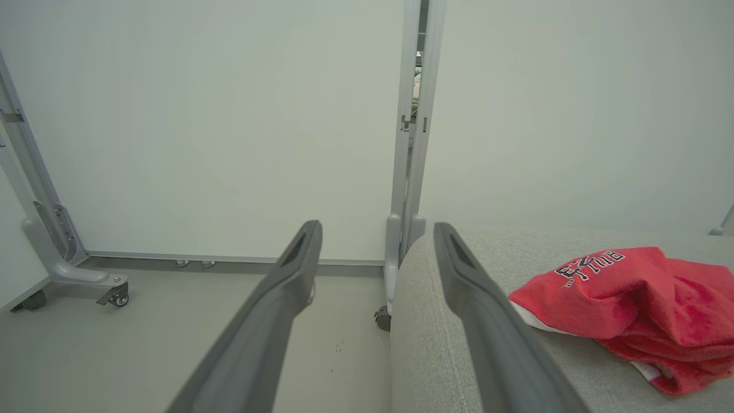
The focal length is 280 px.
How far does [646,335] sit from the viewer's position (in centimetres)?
21.2

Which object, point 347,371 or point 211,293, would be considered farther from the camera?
point 211,293

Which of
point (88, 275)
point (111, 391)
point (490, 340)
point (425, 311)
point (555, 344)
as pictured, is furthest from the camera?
point (88, 275)

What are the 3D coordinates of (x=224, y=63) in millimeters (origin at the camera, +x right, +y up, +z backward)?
(-318, 322, -628)

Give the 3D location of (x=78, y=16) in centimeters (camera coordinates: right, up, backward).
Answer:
(-63.3, 42.1, -57.8)

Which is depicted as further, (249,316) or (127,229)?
(127,229)

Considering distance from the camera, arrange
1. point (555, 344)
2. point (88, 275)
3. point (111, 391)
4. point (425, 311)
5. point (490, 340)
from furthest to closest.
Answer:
point (88, 275), point (111, 391), point (425, 311), point (555, 344), point (490, 340)

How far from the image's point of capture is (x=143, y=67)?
627 mm

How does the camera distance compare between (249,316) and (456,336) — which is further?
(456,336)

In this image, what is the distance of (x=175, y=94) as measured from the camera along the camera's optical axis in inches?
25.70

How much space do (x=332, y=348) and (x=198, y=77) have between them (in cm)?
70.3

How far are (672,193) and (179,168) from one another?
4.396 ft

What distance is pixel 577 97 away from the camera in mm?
642

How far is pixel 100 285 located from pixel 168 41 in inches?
25.74

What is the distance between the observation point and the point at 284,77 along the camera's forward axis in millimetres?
640

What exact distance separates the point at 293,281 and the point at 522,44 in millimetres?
738

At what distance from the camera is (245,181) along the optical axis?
2.445 feet

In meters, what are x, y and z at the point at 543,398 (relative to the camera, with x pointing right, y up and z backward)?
(0.034, -0.037, -0.052)

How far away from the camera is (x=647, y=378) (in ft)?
0.737

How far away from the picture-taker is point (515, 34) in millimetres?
594

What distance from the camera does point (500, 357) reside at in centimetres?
6.1

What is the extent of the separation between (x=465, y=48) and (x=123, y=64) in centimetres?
77.6

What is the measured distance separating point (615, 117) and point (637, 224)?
0.343m
